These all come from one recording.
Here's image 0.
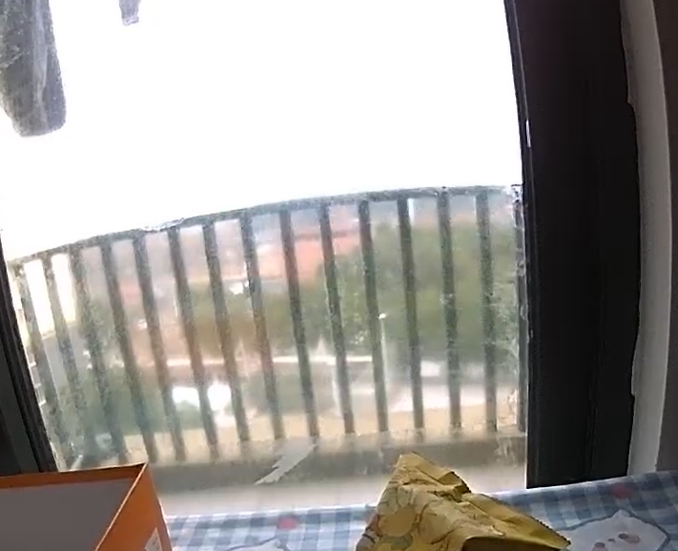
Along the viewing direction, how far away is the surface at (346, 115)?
Approx. 0.700 m
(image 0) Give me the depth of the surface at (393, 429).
Approx. 0.760 m
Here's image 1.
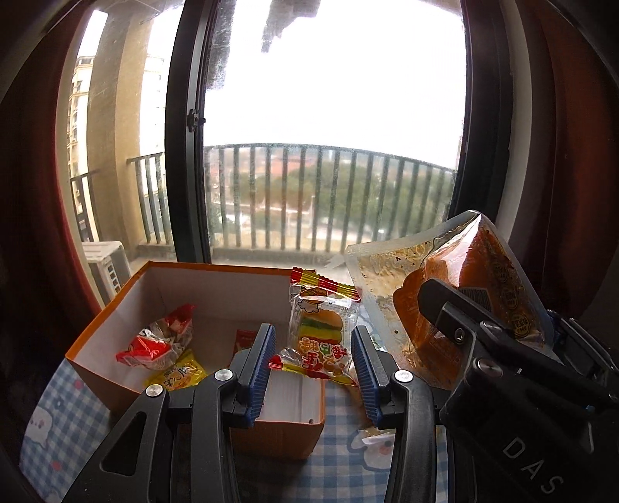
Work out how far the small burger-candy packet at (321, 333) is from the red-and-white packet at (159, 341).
Approx. 0.249 m
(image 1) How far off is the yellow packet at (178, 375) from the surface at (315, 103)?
Approx. 0.611 m
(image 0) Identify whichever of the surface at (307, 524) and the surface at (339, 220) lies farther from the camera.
The surface at (339, 220)
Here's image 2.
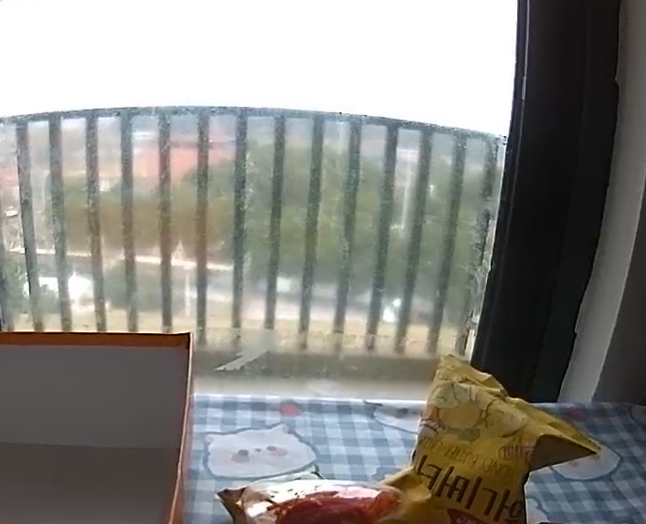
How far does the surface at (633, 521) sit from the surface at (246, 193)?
Approx. 0.581 m
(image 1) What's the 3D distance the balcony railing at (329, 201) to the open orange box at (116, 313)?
Approx. 0.538 m
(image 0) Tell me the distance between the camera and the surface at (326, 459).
Approx. 0.772 m
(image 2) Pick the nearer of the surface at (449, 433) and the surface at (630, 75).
The surface at (449, 433)
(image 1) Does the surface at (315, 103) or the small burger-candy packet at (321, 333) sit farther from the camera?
The surface at (315, 103)
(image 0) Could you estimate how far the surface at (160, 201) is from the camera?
Approx. 0.727 m
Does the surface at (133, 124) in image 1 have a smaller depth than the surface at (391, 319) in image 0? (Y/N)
N
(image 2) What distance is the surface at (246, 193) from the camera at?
Approx. 0.722 m
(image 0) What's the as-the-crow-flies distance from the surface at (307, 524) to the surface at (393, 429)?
Approx. 0.258 m
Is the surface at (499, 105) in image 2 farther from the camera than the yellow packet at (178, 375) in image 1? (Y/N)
Y
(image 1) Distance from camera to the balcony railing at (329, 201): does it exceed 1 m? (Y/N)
N
